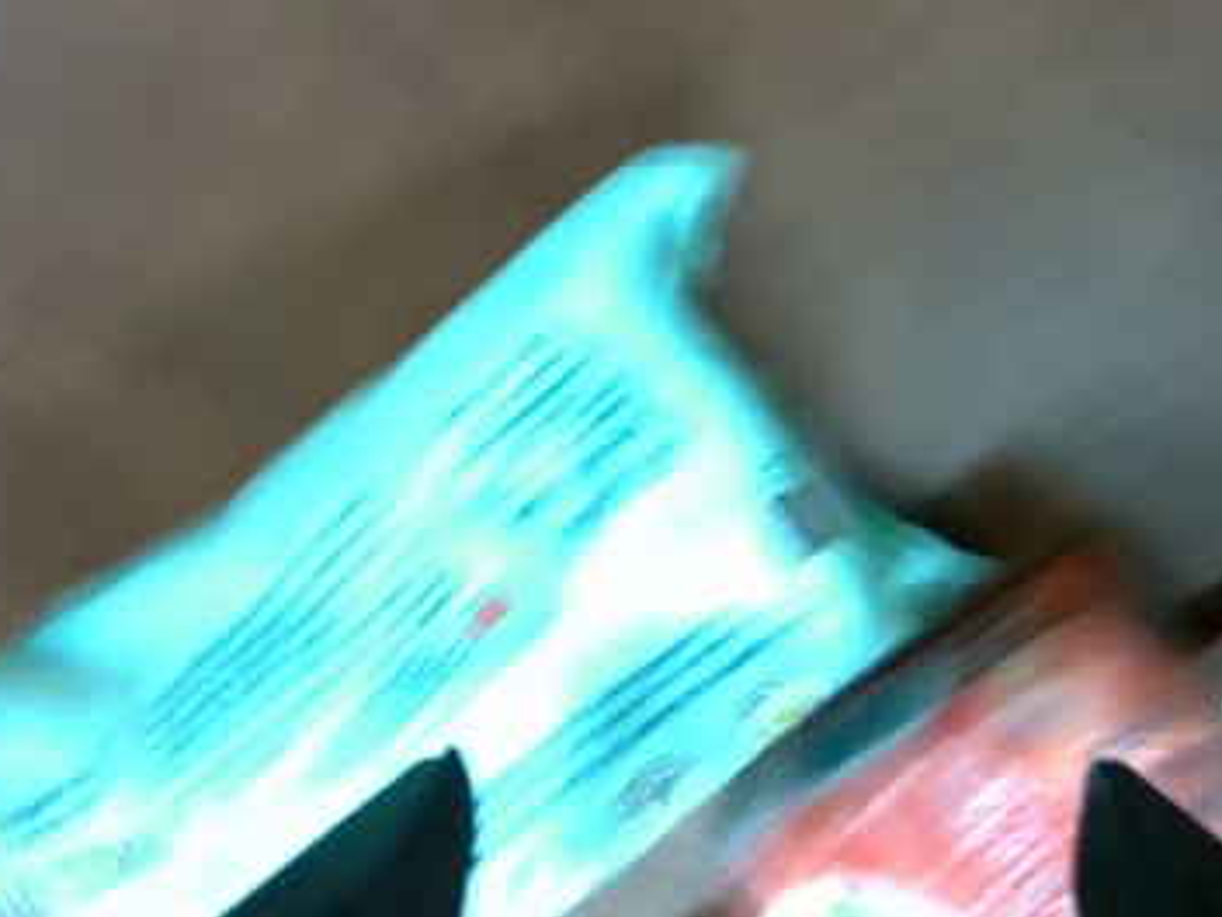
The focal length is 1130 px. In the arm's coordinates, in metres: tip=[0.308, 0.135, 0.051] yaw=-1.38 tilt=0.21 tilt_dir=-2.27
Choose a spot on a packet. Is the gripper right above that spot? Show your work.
Packet: pixel (550, 574)
Going straight down, the gripper lands at: (715, 433)
Error right in the image ≈ -0.022 m
Error up in the image ≈ -0.019 m
Image right, in the arm's axes = (cos(yaw), sin(yaw)) = (cos(-1.38), sin(-1.38)) = (0.190, -0.982)
Image up, in the arm's axes = (-sin(yaw), cos(yaw)) = (0.982, 0.190)
Move = error right * image right + error up * image up = -0.022 * (0.190, -0.982) + (-0.019) * (0.982, 0.190) = (-0.023, 0.018) m
New position = tip + move = (0.308, 0.135) + (-0.023, 0.018) = (0.285, 0.153) m
Distance to move = sqrt((-0.023)^2 + 0.018^2) = 0.029 m
Lined up (within 0.02 m)? 0.029 >= 0.02, so no
